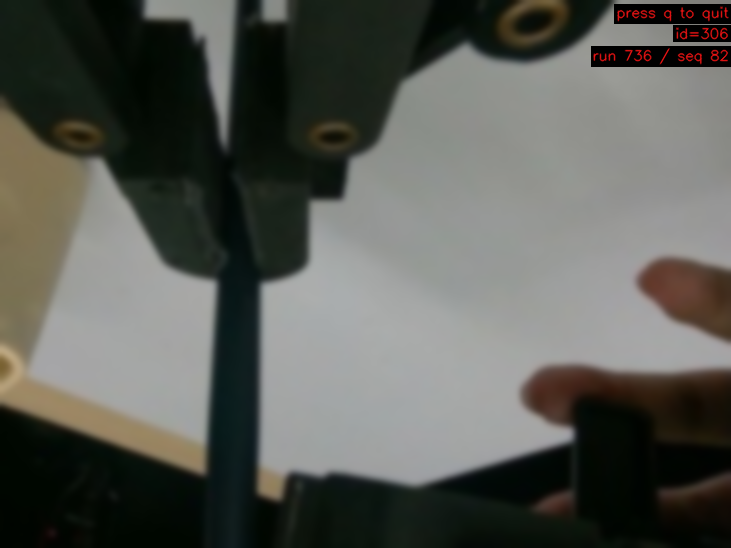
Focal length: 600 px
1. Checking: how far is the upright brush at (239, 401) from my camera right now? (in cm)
8 cm.
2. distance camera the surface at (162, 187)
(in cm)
7 cm.
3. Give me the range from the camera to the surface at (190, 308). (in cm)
36 cm.
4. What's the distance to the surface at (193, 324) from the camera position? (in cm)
37 cm.
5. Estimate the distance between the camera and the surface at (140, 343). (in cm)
38 cm.
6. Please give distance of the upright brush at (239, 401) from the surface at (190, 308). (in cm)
29 cm.
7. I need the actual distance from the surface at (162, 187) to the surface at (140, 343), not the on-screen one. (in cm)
35 cm.
